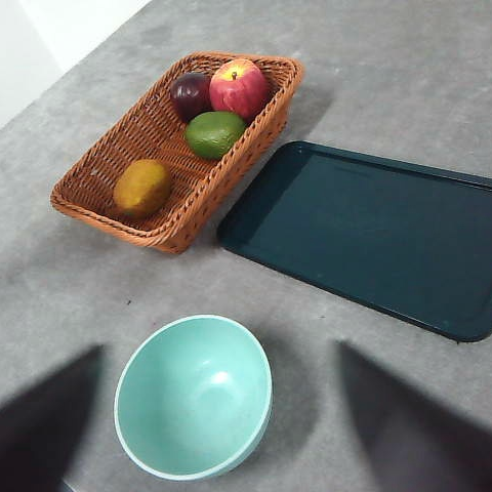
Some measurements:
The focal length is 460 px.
**By how much should the gripper move forward to bring its tips level with the green fruit at (213, 132), in cm?**
~41.6 centimetres

**What is the distance that the fingertips are from the golden fruit at (141, 187), in cm?**
~39.3 centimetres

**The gripper needs to line up with the dark green tray at (385, 237); what side-to-side move does that take, in cm?**
right: 15.2 centimetres

**How far ahead, along the approach direction, is the dark green tray at (385, 237) from the gripper fingers, in cm?**
~29.3 centimetres

**The gripper needs to line up with the green fruit at (213, 132); what side-to-side move does that take, in cm?**
left: 0.7 centimetres

